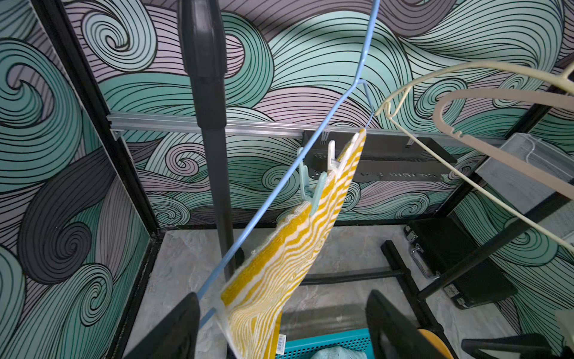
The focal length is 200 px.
The surface at <244, 166> or the surface at <368, 13>: which one is nearer the camera? -> surface at <368, 13>
Kindly provide the distance between the surface at <368, 13> and the surface at <280, 39>. I need it in cm. Leave out the unit. -> 19.3
Measure the surface at <476, 27> to the surface at <244, 166>, straight line. I need it in cm. Leave out the unit. -> 66.9
quick q: the surface at <119, 212> under 78 centimeters from the cam? Return a boolean. -> True
How far off is the surface at <85, 275> from whoever took this picture, in cm? Leave out the unit. -> 44.2
How long would a straight line from the surface at <88, 301> to the surface at <85, 275> be, in cm? Leave out the unit. -> 5.9
Say the depth of the surface at <476, 27>. I need it in cm. Leave out the unit. -> 46.5
What's the range from the camera to the surface at <88, 301>, in cm? Leave out the unit. -> 45.1
